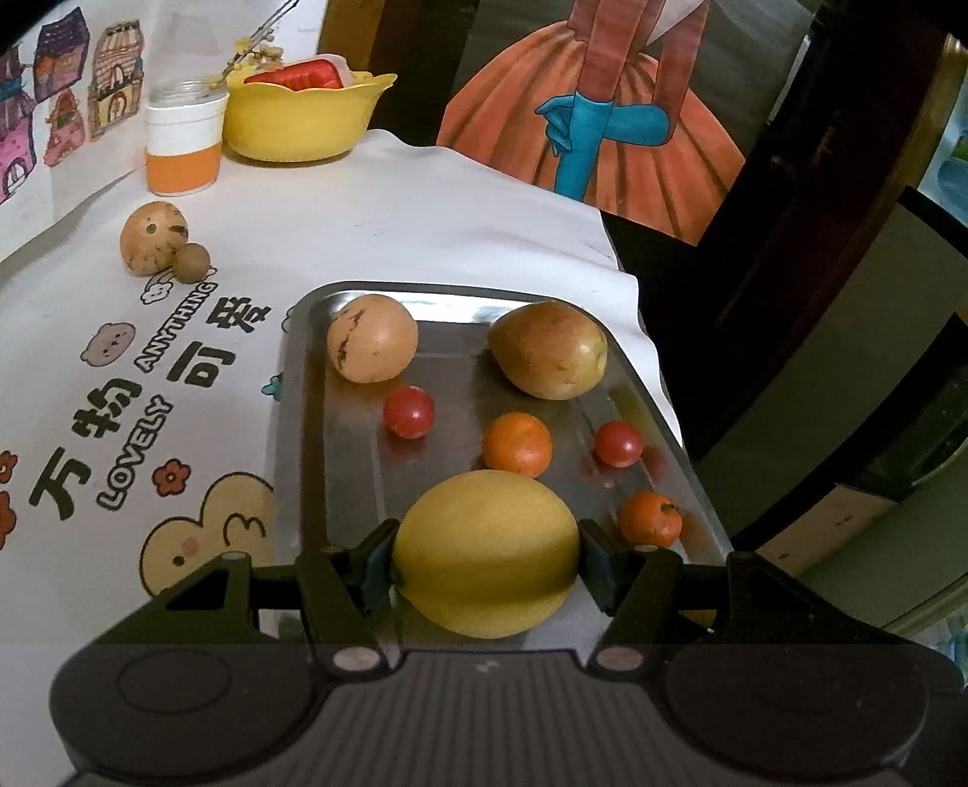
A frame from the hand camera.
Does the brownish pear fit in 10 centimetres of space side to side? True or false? true
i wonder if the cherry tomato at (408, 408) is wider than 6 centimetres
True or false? false
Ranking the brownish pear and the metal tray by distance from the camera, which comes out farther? brownish pear
